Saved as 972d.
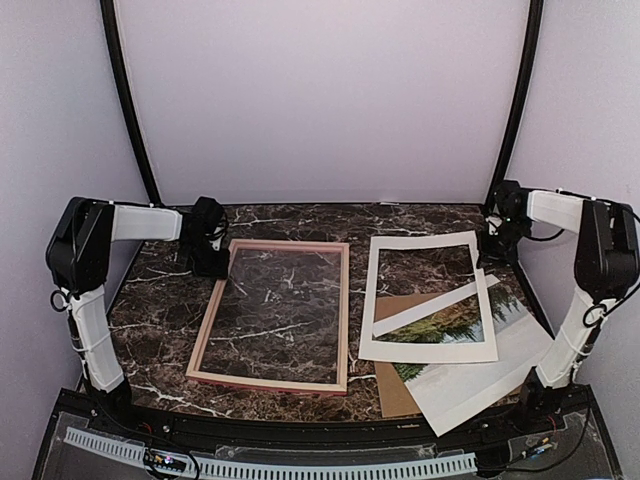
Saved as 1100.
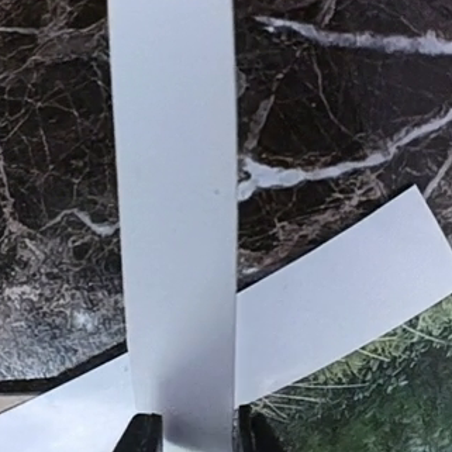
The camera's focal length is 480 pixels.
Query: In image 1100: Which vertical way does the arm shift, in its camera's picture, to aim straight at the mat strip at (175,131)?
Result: Up.
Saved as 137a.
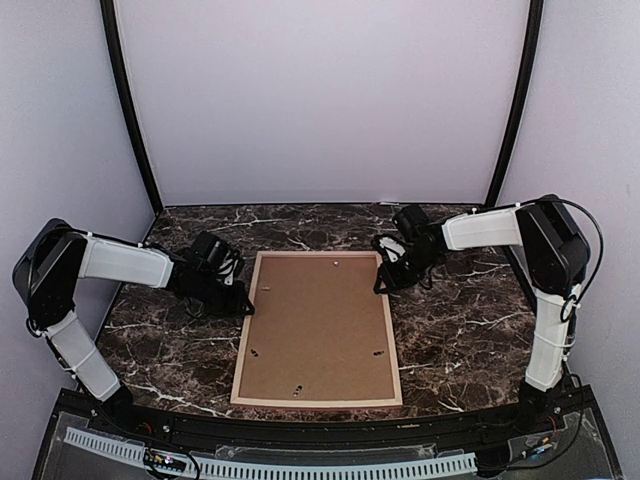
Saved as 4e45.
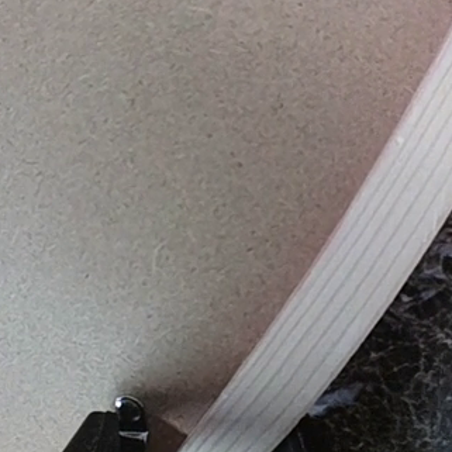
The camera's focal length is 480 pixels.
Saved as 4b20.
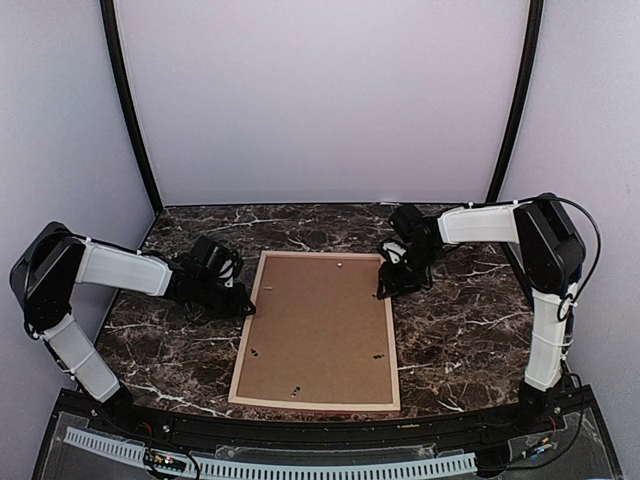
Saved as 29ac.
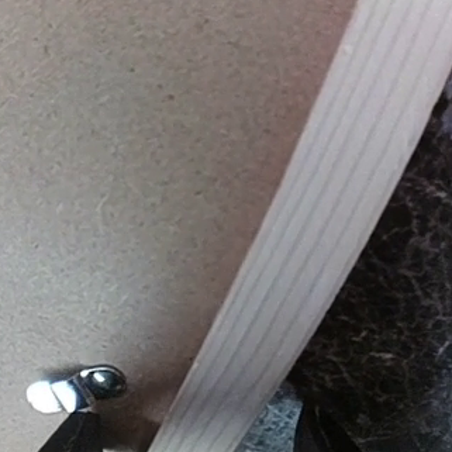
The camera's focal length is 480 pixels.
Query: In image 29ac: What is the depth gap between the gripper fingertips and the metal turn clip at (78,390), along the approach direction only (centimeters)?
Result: 0.9 cm.
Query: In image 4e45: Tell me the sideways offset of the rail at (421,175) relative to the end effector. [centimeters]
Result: Right 3.9 cm.
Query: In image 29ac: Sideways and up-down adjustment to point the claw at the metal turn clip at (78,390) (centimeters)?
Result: Left 2.7 cm, up 0.3 cm.
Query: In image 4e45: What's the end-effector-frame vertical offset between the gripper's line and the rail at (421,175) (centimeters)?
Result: Up 5.5 cm.
